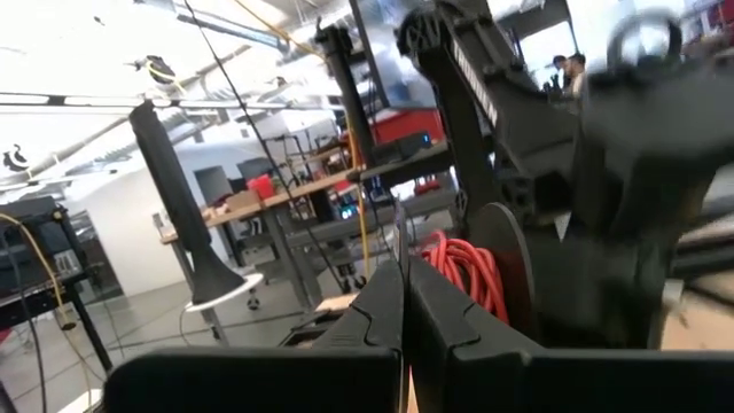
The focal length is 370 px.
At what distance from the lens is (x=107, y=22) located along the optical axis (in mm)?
2923

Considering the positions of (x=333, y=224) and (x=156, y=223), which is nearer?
(x=333, y=224)

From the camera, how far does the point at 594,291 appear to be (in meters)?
0.138

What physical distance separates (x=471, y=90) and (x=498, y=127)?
0.061m

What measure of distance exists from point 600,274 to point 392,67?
858mm

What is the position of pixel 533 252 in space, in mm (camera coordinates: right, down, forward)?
(70, 18, 158)

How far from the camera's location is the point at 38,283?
2049 mm

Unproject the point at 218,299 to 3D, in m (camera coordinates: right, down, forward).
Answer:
(-0.702, 0.416, 1.713)

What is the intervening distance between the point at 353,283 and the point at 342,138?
1.273 metres

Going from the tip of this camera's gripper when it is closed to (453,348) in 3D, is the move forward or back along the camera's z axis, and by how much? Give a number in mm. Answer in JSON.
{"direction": "back", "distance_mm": 50}

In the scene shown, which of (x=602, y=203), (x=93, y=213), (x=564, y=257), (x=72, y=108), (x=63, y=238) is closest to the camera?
(x=564, y=257)

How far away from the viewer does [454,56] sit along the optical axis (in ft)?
1.179

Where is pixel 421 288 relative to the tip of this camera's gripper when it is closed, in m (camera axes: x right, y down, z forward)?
(0.001, -0.002, -0.029)

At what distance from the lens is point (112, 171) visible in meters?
5.072

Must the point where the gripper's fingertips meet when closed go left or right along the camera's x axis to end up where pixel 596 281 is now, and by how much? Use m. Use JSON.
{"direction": "right", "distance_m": 0.076}

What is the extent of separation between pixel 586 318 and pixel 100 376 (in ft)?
10.894

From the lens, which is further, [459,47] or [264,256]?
[264,256]

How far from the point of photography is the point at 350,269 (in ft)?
9.762

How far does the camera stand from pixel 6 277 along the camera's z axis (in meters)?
1.974

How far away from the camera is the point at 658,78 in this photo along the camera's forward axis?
6.71 inches

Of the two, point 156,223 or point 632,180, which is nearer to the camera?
point 632,180

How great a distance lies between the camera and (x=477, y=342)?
0.192ft

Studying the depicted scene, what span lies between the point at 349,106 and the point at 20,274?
2202 mm

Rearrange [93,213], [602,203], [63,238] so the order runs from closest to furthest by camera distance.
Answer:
[602,203], [63,238], [93,213]

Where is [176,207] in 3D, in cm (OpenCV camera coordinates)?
(-91.0, -1.5, 173.2)

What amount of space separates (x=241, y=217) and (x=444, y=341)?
2.700 m

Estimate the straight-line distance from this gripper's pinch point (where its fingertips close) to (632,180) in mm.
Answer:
120
